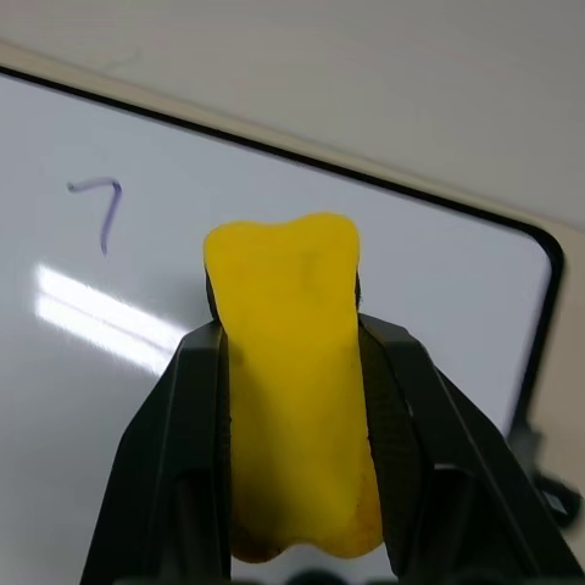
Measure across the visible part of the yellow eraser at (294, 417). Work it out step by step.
Actual span: about 6.5 cm
Edge pixels: (279, 224), (305, 543)
Span in the image = sqrt((305 - 279)^2 + (543 - 224)^2) = 320 px
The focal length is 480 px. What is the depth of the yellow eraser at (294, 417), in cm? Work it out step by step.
Distance from the camera = focal length * actual span / span in the image = 480 * 6.5 / 320 = 9.8 cm
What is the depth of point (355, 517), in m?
0.086
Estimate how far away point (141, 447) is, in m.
0.066
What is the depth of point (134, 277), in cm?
16.1
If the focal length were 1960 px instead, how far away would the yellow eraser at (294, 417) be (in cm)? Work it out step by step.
Distance from the camera = focal length * actual span / span in the image = 1960 * 6.5 / 320 = 39.8 cm
